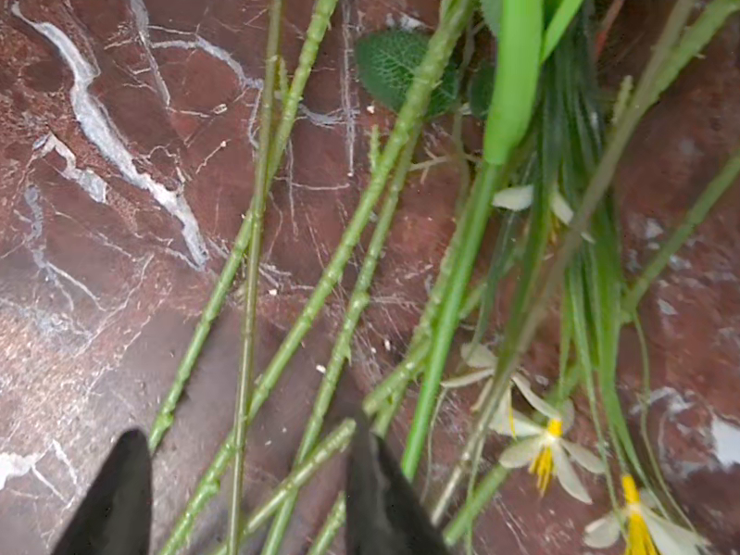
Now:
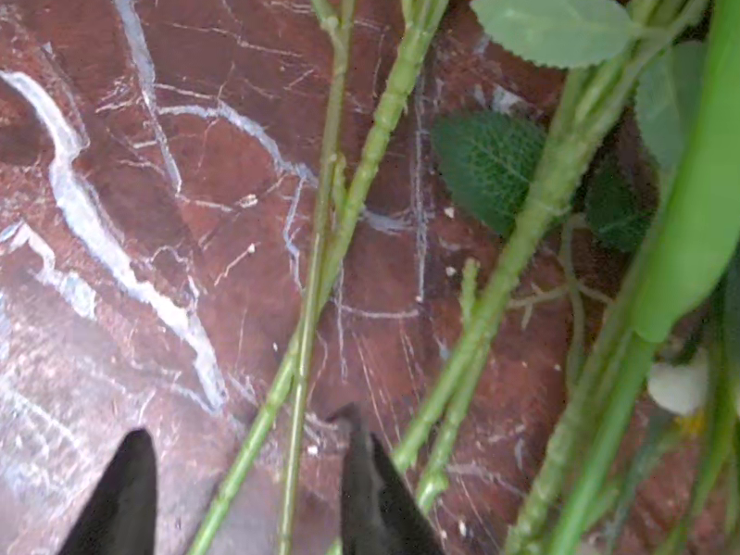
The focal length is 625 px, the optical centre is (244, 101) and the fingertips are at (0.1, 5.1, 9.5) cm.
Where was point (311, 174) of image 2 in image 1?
[266, 86]
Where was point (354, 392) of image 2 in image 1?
[303, 247]
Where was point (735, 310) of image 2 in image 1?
[550, 140]
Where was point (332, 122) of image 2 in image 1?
[273, 35]
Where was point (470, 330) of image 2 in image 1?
[376, 177]
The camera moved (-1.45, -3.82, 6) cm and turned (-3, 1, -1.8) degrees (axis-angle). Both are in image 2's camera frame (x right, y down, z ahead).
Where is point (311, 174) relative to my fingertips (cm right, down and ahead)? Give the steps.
Match in image 1: (266, 86)
Lens distortion: small
With the camera's turn undone = (266, 86) rotated by (3, -1, 1.8) degrees = (256, 54)
Parallax in y = 54 - 174 = -120 px
Pixels from centre = 54 - 101 = -47 px
Depth = (focal length * move down - pixels from centre * move ahead) / parallax = (625 * (-3.82) - (-47) * 6) / (-120) = (-2387.5 - (-282)) / (-120) = -2105.5 / (-120) = 17.5 cm
Right of the camera ~ 1.9 cm
Down from the camera ~ 1.9 cm
From the fingertips = (right, down, depth) - fingertips = (1.9, 1.9, 17.5) - (0.1, 5.1, 9.5) = (1.8, -3.2, 8.0) cm
Between the fingers? no
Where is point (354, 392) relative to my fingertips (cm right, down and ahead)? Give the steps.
Match in image 1: (303, 247)
Lens distortion: small
With the camera's turn undone = (303, 247) rotated by (3, -1, 1.8) degrees = (287, 214)
Parallax in y = 214 - 392 = -178 px
Pixels from centre = 214 - 101 = 113 px
Depth = (focal length * move down - pixels from centre * move ahead) / parallax = (625 * (-3.82) - 113 * 6) / (-178) = (-2387.5 - 678) / (-178) = -3065.5 / (-178) = 17.2 cm
Right of the camera ~ 3.0 cm
Down from the camera ~ 7.5 cm
From the fingertips = (right, down, depth) - fingertips = (3.0, 7.5, 17.2) - (0.1, 5.1, 9.5) = (2.9, 2.4, 7.7) cm
Between the fingers? no
